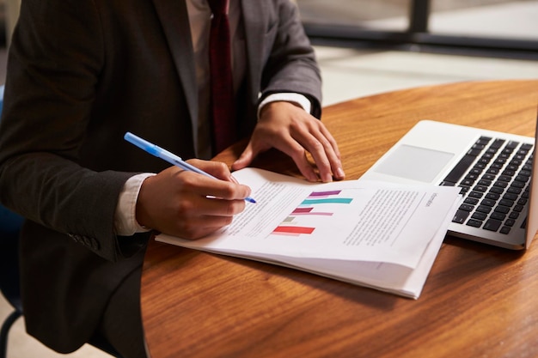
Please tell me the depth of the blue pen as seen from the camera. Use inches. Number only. 36.8
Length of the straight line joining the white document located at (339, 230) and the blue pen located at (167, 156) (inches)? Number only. 7.2
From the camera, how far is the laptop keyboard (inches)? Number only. 39.3
